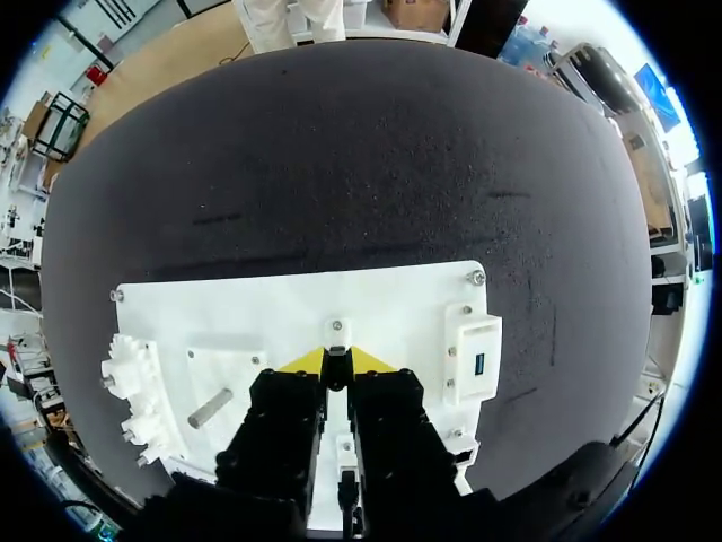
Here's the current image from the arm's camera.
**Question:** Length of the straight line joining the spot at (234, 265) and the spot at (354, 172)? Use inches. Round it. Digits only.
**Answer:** 4

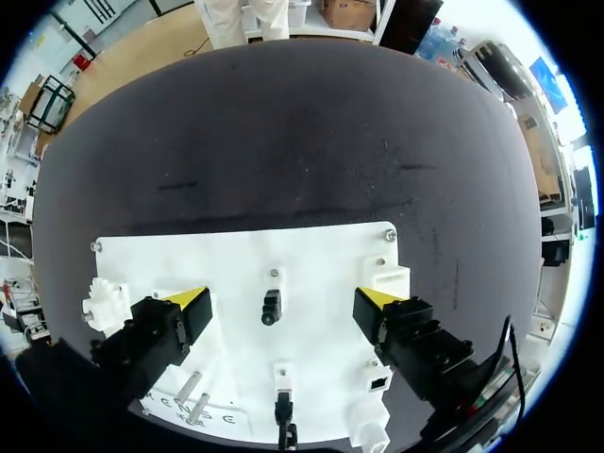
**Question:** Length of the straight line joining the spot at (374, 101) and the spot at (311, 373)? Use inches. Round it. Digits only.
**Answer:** 10

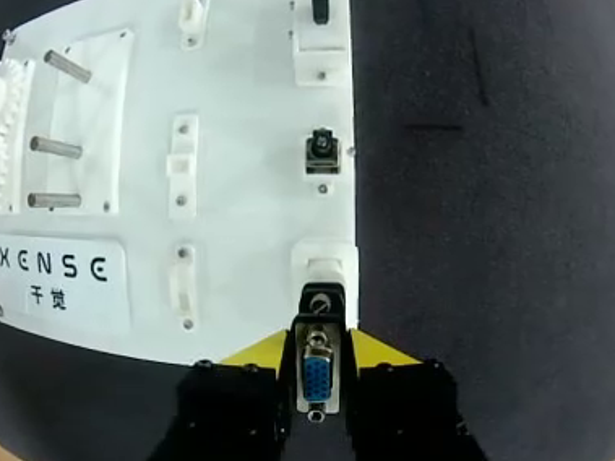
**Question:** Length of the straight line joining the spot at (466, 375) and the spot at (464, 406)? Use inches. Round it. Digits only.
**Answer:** 1

